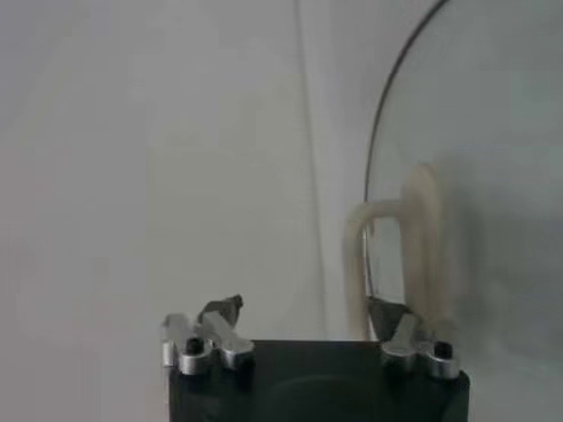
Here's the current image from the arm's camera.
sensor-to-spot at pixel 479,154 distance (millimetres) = 187
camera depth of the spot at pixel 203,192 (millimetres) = 478
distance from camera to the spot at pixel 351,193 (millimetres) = 353
